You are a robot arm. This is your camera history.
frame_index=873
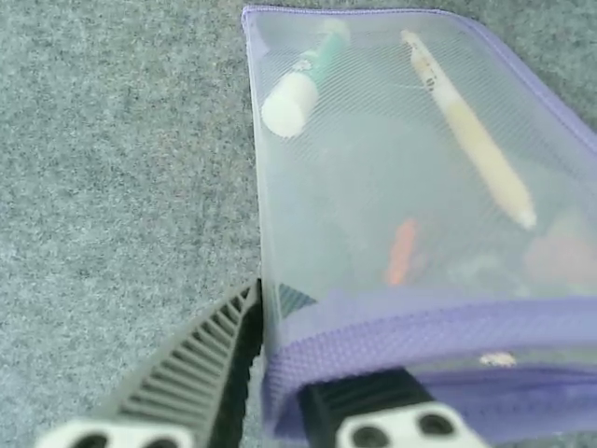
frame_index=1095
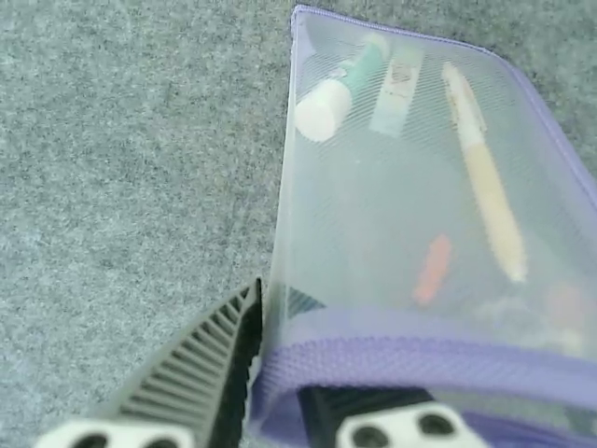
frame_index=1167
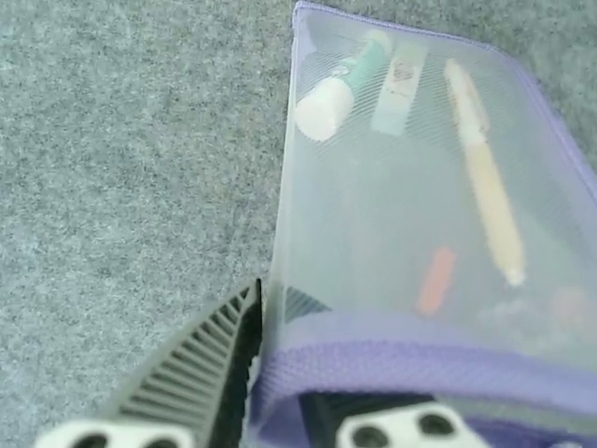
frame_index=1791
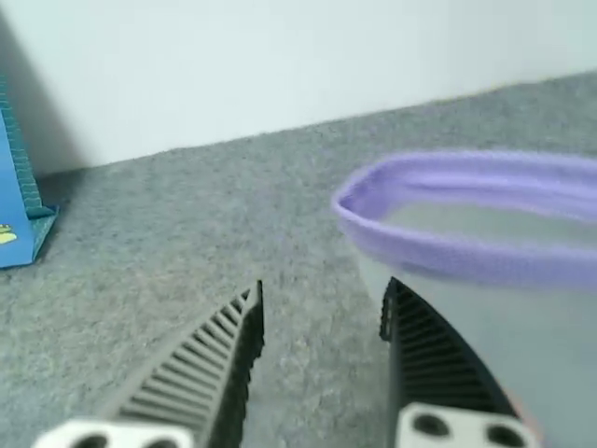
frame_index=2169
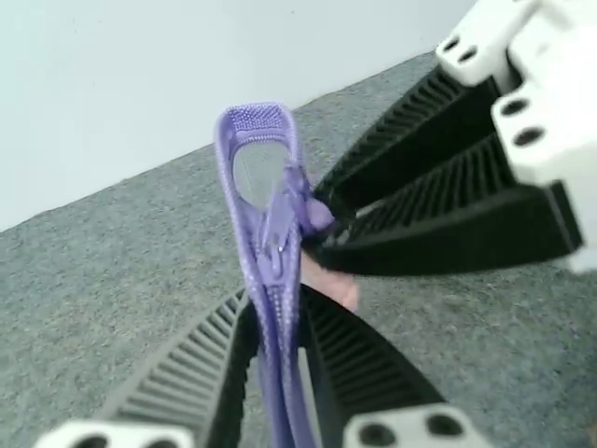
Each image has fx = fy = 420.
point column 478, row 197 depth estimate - 9 centimetres
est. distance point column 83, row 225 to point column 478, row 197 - 50 centimetres
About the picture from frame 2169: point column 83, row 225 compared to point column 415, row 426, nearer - point column 415, row 426
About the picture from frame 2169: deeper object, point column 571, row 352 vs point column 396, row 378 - point column 571, row 352
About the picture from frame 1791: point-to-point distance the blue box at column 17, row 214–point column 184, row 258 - 16 centimetres
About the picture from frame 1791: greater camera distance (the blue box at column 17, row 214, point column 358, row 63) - point column 358, row 63
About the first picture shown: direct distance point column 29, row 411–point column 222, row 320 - 22 centimetres
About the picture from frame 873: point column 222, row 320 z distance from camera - 11 centimetres
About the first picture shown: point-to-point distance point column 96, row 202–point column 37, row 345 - 9 centimetres
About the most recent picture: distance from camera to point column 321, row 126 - 58 centimetres
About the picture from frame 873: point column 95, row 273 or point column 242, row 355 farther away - point column 95, row 273
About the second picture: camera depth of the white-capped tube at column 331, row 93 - 21 centimetres
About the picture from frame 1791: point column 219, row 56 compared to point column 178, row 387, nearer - point column 178, row 387
